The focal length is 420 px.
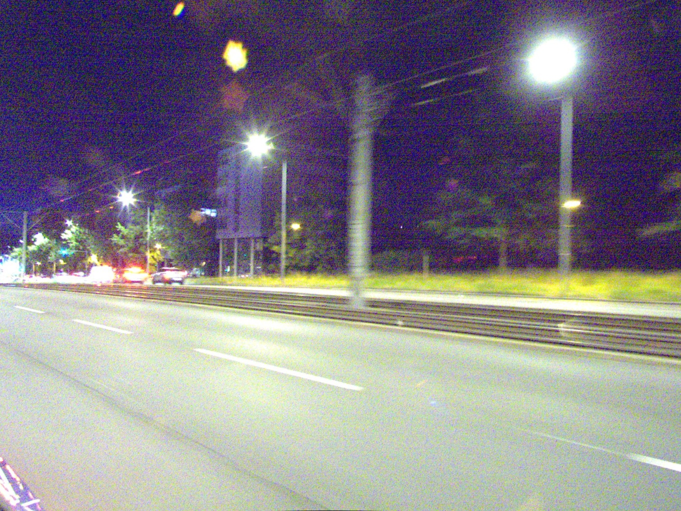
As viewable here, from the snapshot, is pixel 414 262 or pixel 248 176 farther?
pixel 248 176

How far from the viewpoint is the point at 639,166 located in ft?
199

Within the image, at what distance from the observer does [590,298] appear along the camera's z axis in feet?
68.8

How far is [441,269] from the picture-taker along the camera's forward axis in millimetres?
44445

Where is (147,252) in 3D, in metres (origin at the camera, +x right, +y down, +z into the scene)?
(-27.22, -0.45, 59.43)

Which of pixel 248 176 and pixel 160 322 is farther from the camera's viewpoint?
pixel 248 176

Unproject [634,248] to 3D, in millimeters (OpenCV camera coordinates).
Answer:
(31041, -766, 45470)

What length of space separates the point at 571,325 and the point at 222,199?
215ft

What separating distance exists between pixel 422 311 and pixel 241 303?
6678 millimetres

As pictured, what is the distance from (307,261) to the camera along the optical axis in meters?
45.6

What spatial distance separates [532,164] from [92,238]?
70148 mm

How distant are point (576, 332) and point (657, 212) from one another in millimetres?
45373

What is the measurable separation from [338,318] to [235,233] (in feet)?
190

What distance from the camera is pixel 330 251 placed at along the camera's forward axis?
145ft

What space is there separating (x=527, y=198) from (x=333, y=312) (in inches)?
1044

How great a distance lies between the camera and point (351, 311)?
40.0 feet

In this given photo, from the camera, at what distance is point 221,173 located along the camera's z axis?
226 ft

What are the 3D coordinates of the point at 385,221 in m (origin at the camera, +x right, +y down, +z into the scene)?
(8.22, -6.03, 77.54)

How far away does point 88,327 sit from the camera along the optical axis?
31.4 feet

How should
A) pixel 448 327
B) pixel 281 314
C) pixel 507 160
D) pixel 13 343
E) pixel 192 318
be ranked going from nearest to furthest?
pixel 13 343 → pixel 448 327 → pixel 192 318 → pixel 281 314 → pixel 507 160

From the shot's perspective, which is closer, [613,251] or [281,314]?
[281,314]

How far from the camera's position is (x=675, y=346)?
7.50m

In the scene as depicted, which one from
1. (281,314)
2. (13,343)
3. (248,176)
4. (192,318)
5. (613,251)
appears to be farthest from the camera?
(248,176)
